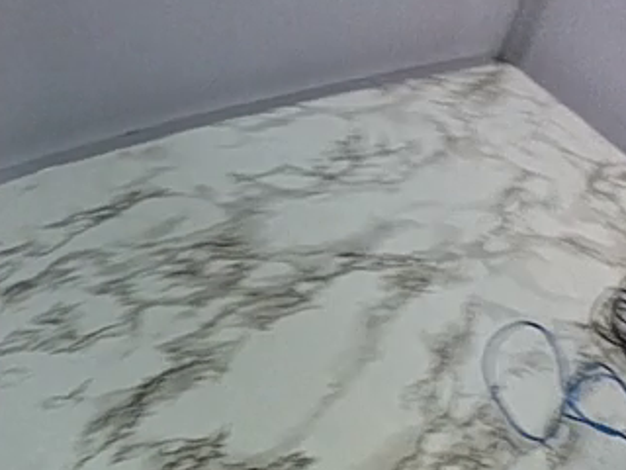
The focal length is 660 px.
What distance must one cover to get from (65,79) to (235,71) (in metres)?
0.173

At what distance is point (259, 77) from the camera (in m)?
0.649

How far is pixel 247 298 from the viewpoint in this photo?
18.20 inches

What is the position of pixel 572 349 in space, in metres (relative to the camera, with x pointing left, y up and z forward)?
(-0.206, -0.086, 0.490)

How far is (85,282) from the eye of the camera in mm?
442

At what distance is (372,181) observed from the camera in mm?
586

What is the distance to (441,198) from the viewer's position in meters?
0.590

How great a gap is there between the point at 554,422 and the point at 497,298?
0.114 m

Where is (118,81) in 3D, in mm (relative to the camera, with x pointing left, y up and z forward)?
(165, 135, 546)

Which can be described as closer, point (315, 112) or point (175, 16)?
point (175, 16)

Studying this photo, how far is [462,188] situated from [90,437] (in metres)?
0.401

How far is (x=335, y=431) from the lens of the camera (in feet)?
1.309

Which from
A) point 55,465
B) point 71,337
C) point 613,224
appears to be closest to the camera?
point 55,465

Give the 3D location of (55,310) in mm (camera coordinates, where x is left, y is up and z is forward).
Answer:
(173, -49, 420)

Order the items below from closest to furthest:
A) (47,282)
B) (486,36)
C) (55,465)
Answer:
(55,465) < (47,282) < (486,36)

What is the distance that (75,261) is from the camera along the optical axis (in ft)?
1.492

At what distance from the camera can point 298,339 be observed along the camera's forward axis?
444 millimetres

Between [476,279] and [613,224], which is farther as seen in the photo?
[613,224]

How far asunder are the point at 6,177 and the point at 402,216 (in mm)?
333

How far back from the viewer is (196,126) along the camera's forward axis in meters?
0.597

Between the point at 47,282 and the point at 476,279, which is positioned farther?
the point at 476,279

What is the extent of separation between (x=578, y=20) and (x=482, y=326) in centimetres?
50.8

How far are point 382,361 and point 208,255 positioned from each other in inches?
5.87
